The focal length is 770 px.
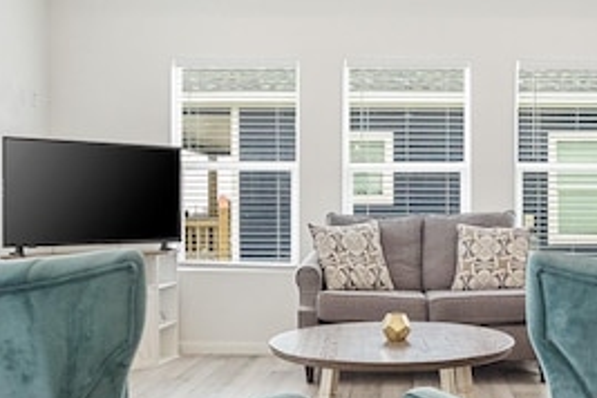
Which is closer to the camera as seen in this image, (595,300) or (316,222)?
(595,300)

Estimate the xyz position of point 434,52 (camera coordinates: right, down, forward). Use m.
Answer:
(1.01, -1.07, 5.54)

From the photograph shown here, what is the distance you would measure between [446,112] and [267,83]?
1346 millimetres

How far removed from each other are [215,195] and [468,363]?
3.55 m

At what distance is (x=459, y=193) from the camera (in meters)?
5.63

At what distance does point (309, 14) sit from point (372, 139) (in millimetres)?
1007

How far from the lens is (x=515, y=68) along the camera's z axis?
17.8 feet

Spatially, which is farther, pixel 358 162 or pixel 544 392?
pixel 358 162

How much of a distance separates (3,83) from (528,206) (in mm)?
3663

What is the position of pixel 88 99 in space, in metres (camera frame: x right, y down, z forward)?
(-1.49, -0.72, 5.97)

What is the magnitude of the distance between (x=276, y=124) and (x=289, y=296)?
4.21 ft

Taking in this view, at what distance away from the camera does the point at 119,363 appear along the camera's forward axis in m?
1.46

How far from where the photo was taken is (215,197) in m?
5.94

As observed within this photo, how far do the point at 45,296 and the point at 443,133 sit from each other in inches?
179

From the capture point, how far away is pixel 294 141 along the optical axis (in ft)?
19.1

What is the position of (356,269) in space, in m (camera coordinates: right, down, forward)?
(0.38, 0.45, 4.84)

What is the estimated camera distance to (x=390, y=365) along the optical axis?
2.59 m

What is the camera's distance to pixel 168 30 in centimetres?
588

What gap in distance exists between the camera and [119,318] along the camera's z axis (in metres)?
1.44

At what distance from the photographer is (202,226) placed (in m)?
5.92

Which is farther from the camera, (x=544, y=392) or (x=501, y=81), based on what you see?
(x=501, y=81)

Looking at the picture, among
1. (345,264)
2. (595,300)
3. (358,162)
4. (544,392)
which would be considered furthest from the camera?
(358,162)

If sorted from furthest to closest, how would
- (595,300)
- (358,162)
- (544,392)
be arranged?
(358,162) → (544,392) → (595,300)
